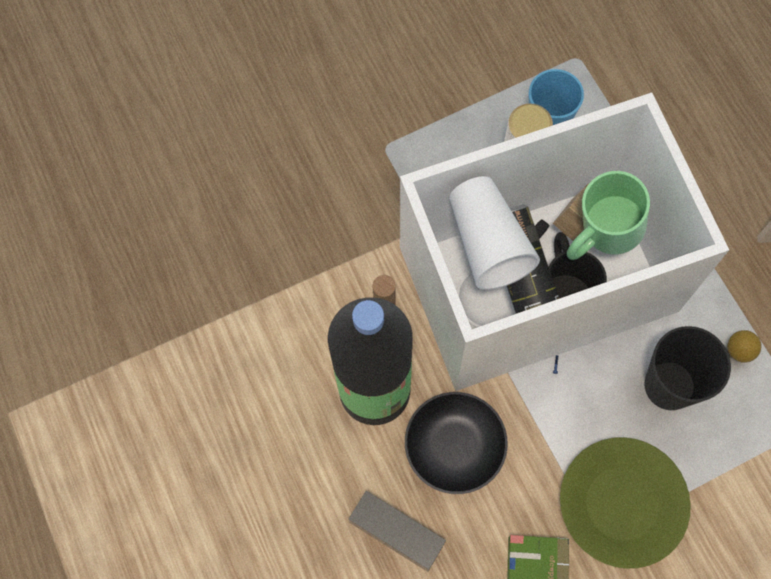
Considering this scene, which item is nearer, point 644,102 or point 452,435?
point 644,102

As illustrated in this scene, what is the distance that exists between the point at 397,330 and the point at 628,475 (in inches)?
15.37

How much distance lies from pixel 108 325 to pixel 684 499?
4.489 feet

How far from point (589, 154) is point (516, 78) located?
118.7 cm

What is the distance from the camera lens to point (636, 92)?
7.968ft

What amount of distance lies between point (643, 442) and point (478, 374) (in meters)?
0.213

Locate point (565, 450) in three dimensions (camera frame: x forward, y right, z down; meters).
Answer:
(1.317, 0.217, 0.194)

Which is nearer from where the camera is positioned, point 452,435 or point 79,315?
point 452,435

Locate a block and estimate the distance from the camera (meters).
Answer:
[397,531], 1.252 meters

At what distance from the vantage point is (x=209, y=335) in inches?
53.95

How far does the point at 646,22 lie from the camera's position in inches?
97.83

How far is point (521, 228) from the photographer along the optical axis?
3.938ft

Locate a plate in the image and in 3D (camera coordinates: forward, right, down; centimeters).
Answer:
[625, 503], at (129.2, 28.4, 25.3)

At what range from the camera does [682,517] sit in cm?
127.3

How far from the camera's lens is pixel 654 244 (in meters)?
1.343

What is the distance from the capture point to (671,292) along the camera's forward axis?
125.5cm

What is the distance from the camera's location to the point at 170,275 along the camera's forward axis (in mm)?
2304

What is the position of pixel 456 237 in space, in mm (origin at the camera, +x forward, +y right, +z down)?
(1403, 91, -66)
